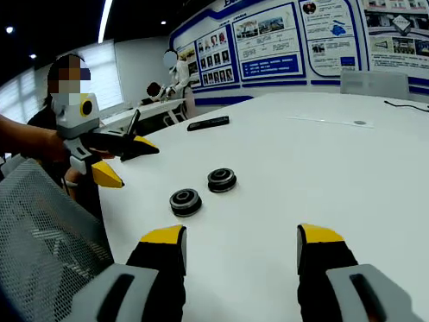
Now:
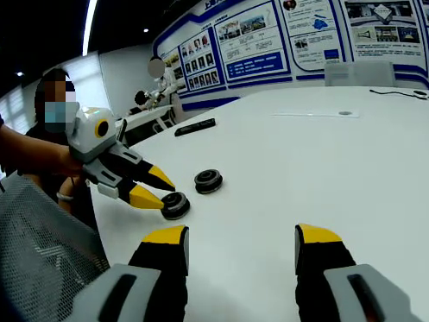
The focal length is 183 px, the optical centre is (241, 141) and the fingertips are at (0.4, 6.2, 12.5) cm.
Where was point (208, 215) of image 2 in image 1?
[218, 214]
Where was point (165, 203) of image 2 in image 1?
[175, 199]
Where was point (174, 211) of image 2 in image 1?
[185, 208]
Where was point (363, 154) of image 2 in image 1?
[376, 165]
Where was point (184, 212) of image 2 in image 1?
[195, 210]
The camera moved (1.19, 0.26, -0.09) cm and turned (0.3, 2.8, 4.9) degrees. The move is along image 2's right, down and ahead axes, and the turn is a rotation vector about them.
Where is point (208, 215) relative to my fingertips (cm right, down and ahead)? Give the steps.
Match in image 1: (218, 214)
Lens distortion: small
Without the rotation = (218, 214) rotated by (-0.3, -2.8, -4.9) degrees = (215, 218)
Shift in x = 215 - 208 = 7 px, too small to triangulate
Depth by eye ~ 21.8 cm
Right of the camera ~ -4.3 cm
Down from the camera ~ 9.5 cm
Offset = (right, down, depth) - fingertips = (-4.3, 9.5, 21.8) - (0.4, 6.2, 12.5) = (-4.7, 3.3, 9.3) cm
Between the fingers? no
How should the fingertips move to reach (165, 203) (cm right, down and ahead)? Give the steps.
Match in image 1: (175, 199)
Lens distortion: too large to triangulate
Depth by eye ~ 22.4 cm
Right of the camera ~ -10.4 cm
Down from the camera ~ 8.5 cm
Offset = (right, down, depth) - fingertips = (-10.4, 8.5, 22.4) - (0.4, 6.2, 12.5) = (-10.8, 2.3, 9.9) cm
Between the fingers? no
